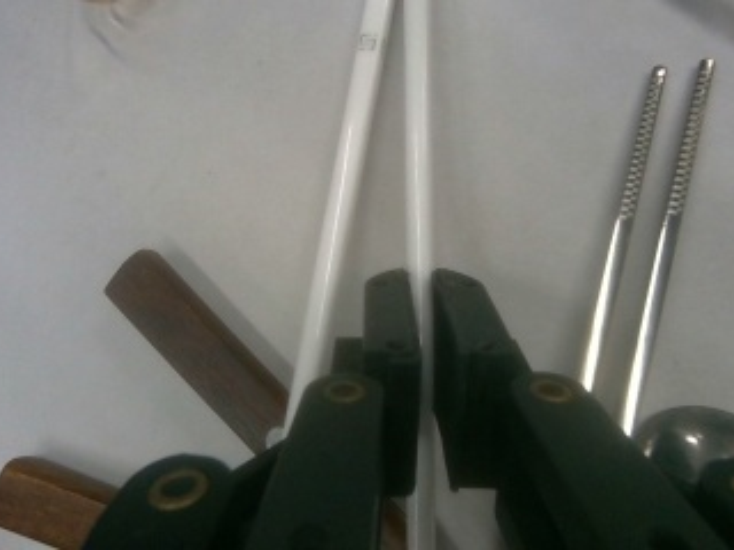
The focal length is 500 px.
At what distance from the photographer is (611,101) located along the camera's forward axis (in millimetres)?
121

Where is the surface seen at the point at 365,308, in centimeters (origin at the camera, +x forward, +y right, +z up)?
(8.6, 0.0, -0.6)

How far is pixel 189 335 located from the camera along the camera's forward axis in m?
0.121

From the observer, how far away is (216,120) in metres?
0.142

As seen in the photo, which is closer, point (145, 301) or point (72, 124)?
point (145, 301)

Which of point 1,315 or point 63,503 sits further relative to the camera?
point 1,315

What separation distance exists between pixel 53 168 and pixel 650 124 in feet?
0.541

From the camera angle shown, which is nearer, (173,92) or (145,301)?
(145,301)

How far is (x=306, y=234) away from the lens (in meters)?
0.130

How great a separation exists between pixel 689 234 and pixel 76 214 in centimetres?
16.1

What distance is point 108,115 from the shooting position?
0.150 meters

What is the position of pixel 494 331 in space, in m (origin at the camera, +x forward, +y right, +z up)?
(0.077, 0.020, -0.009)

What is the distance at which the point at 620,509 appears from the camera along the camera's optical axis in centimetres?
4.8

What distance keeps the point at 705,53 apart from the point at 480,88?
0.176ft

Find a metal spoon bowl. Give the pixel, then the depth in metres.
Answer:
(712,436), 0.100 metres

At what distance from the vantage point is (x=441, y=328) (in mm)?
86

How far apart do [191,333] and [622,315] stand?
3.96 inches

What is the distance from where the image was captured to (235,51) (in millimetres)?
146
